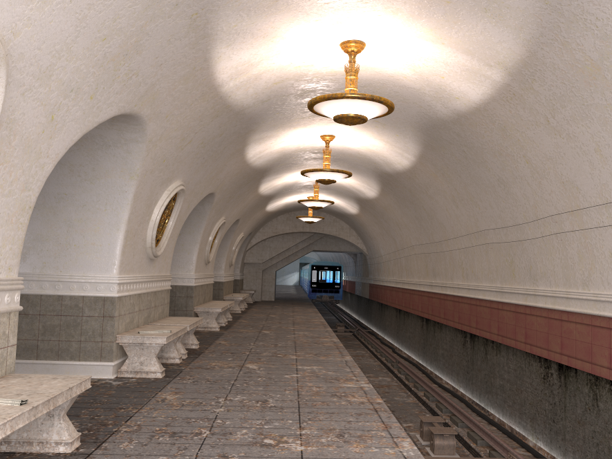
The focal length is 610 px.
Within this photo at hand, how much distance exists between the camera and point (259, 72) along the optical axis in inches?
296

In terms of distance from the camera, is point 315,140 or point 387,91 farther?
point 315,140

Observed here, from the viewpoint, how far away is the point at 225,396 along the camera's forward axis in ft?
21.5

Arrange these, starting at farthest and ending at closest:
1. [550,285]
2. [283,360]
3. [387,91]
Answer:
[283,360]
[387,91]
[550,285]

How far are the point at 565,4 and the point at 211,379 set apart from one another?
558 centimetres

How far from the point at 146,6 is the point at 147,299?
17.6 ft

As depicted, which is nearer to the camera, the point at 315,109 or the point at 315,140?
the point at 315,109

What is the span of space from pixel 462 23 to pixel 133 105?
331 cm

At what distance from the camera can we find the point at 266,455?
14.7 feet

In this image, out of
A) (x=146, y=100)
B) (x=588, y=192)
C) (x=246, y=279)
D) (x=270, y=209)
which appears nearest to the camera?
(x=146, y=100)

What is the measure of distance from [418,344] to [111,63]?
13.6m

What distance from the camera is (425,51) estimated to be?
6960mm

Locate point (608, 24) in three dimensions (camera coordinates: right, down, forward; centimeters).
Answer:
(241, -163, 480)

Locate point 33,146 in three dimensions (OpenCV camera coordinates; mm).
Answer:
(-1995, -606, 4558)

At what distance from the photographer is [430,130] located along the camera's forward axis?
9.56 m

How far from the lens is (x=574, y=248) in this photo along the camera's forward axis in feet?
24.1

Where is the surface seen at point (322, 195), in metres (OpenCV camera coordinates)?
(0.58, -1.15, 21.09)

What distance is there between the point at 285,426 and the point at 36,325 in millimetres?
3748

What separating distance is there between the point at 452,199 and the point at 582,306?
452 cm

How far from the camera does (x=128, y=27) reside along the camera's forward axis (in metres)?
4.73

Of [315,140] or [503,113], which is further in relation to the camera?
[315,140]

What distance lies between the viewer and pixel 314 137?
12075 mm

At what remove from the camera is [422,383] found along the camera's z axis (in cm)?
1288
